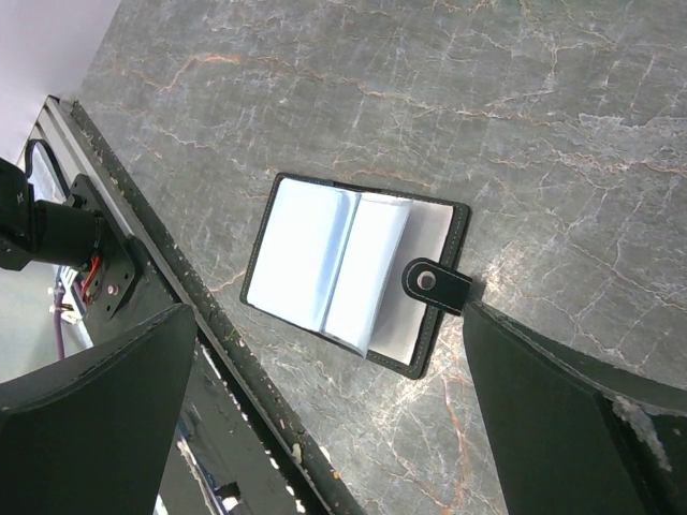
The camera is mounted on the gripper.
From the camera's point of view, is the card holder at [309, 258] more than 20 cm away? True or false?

True.

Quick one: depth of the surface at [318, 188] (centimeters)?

32.1 cm.

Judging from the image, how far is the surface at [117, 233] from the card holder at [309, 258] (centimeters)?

26.2 cm.

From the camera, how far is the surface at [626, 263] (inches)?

8.6 in.

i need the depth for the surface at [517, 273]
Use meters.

0.245 m.

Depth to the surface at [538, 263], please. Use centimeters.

23.9 cm.

